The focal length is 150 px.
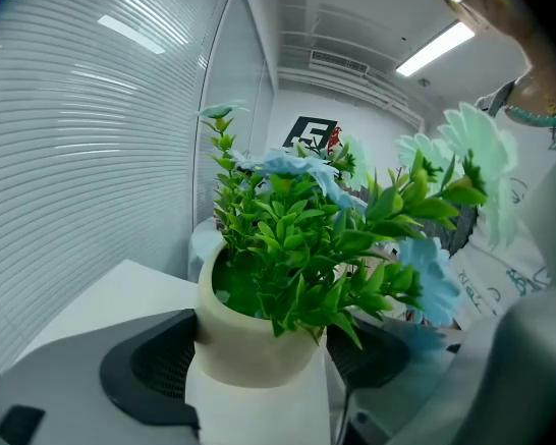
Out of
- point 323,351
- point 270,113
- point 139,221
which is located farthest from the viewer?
point 270,113

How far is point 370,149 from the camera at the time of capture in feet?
8.684

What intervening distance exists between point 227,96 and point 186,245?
106.2cm

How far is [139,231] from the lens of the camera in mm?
468

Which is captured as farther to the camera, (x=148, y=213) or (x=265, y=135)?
(x=265, y=135)

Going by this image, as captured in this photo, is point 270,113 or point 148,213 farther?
point 270,113

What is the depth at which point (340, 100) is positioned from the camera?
2.458 meters

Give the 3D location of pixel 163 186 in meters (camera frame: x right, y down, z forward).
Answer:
(-0.500, -0.167, 0.568)

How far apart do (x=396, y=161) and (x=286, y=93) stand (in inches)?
98.66

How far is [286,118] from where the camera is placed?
254.3cm

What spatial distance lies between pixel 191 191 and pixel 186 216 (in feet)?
0.477

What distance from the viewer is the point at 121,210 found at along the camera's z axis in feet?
1.229

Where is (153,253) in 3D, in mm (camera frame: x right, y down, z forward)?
(-565, 133, 560)

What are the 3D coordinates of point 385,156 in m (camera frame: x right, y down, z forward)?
(2.138, -1.326, 2.671)

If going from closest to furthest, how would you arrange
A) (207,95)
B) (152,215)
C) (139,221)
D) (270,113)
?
(139,221), (152,215), (207,95), (270,113)

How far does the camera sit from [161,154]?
0.508 m

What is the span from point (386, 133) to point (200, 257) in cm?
372.8

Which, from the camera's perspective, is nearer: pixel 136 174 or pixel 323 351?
pixel 323 351

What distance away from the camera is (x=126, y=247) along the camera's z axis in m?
0.412

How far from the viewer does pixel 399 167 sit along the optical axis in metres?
2.710

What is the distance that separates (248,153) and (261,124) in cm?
61.0

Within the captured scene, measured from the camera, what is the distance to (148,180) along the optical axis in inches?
18.67

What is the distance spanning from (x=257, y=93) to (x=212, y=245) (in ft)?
5.781
